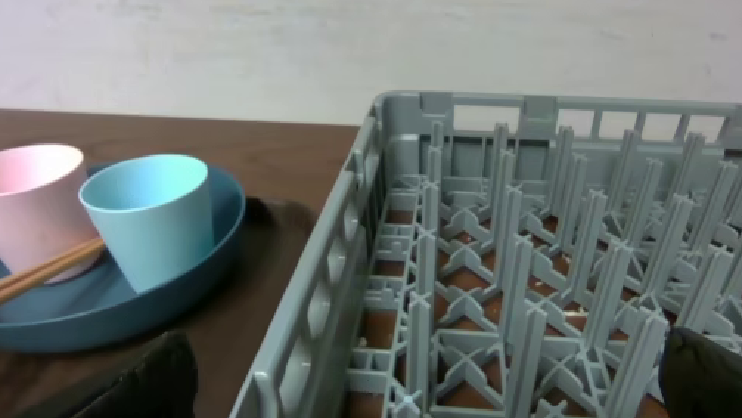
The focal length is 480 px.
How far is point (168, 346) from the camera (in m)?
0.086
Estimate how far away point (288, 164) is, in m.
0.528
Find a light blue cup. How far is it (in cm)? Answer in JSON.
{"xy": [158, 248], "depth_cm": 30.0}
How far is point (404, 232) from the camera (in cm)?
39.4
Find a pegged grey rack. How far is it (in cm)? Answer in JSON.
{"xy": [466, 217], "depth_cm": 40.6}
